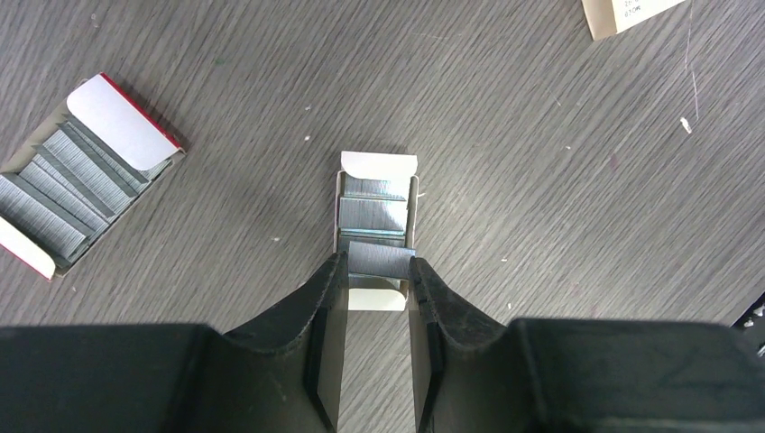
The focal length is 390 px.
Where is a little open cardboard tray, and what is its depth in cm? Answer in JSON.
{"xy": [379, 164], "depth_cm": 14.4}
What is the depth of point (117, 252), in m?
0.16
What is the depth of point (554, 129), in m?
0.16
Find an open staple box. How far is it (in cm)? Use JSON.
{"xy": [117, 122], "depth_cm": 13.3}
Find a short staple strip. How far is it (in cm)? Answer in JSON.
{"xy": [379, 258], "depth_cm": 15.1}
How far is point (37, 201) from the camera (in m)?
0.14
